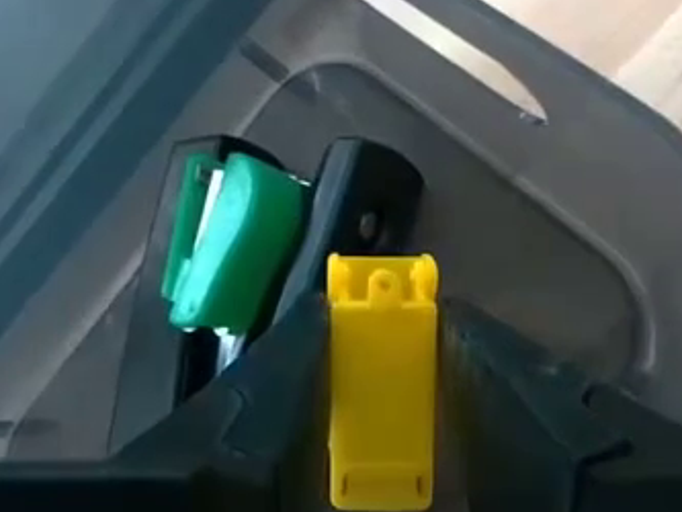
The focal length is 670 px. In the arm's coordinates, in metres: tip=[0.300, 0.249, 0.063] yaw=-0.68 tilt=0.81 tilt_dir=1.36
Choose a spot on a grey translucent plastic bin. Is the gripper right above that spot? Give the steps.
Grey translucent plastic bin: pixel (558, 191)
Going straight down, the gripper lands at: (386, 322)
Error right in the picture ≈ 0.025 m
Error up in the picture ≈ 0.037 m
Picture right, in the arm's axes = (cos(yaw), sin(yaw)) = (cos(-0.68), sin(-0.68)) = (0.778, -0.629)
Picture up, in the arm's axes = (-sin(yaw), cos(yaw)) = (0.629, 0.778)
Move = error right × picture right + error up × picture up = 0.025 × (0.778, -0.629) + 0.037 × (0.629, 0.778) = (0.043, 0.013) m
Target = tip + move = (0.300, 0.249) + (0.043, 0.013) = (0.343, 0.262) m
Length of the move = √(0.043² + 0.013²) = 0.045 m
Lined up (within 0.02 m)? 0.045 ≥ 0.02, so no
